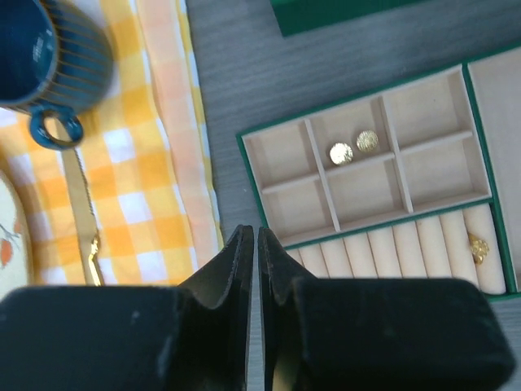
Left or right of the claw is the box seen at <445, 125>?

right

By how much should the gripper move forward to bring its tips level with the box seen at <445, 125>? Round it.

0.09 m

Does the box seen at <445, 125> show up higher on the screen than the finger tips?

yes

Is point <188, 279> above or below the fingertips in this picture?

below

